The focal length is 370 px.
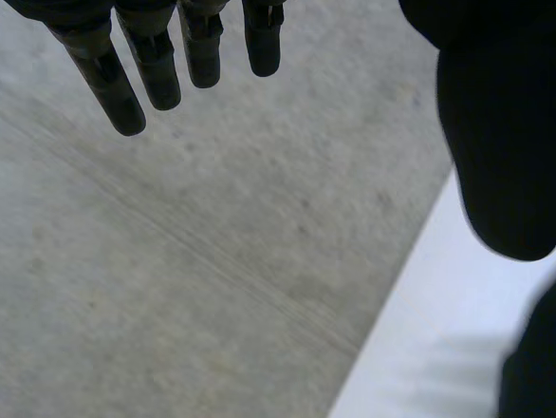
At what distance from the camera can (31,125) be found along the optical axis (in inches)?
20.23

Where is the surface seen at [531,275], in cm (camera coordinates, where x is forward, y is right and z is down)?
(25.8, 17.7, 4.7)

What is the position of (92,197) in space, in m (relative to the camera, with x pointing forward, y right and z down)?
(0.495, -0.248, -0.016)

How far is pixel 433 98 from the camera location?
0.651 meters

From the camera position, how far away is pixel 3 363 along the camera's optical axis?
41.4 centimetres

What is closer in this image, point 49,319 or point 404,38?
point 49,319

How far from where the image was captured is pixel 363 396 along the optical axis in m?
0.389

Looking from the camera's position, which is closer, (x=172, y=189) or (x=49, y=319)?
(x=49, y=319)

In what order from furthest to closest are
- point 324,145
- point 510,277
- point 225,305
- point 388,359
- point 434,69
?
point 434,69
point 324,145
point 225,305
point 388,359
point 510,277

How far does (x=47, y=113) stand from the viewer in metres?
0.524

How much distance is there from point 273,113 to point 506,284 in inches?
16.15

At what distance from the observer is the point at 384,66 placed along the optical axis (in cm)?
65.5

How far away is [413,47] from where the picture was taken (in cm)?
68.2

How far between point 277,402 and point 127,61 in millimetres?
532

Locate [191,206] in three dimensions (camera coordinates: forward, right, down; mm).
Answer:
(513, -120, -3)

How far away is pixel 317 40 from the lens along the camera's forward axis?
0.650 m

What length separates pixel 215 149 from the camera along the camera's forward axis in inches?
21.59

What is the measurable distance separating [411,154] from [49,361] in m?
0.577

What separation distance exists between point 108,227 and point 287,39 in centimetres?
42.3

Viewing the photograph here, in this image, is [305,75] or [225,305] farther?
[305,75]

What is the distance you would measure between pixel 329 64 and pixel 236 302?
423 millimetres

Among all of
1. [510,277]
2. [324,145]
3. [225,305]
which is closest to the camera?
[510,277]

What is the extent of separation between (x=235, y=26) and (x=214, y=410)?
1.907ft
